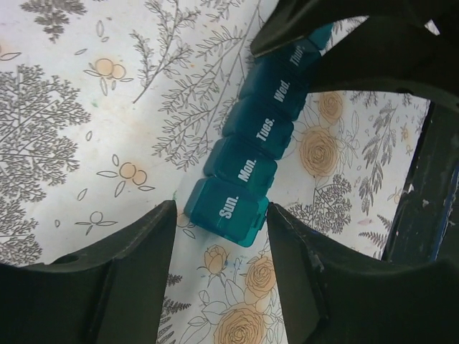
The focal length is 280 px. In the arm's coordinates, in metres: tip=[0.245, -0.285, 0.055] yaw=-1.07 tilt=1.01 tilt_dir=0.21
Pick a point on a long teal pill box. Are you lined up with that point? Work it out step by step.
Long teal pill box: pixel (220, 207)
Going straight down, the gripper lands at: (211, 207)
Error right in the image ~ 0.005 m
Error up in the image ~ -0.001 m
Image right, in the arm's axes = (cos(yaw), sin(yaw)) = (cos(-1.07), sin(-1.07)) = (0.480, -0.877)
Image up, in the arm's axes = (-sin(yaw), cos(yaw)) = (0.877, 0.480)
Move = error right * image right + error up * image up = 0.005 * (0.480, -0.877) + (-0.001) * (0.877, 0.480) = (0.002, -0.005) m
Target = tip + move = (0.245, -0.285) + (0.002, -0.005) = (0.247, -0.290) m
Length of the move = sqrt(0.002**2 + (-0.005)**2) = 0.005 m
Lined up (within 0.02 m)? 0.005 < 0.02, so yes
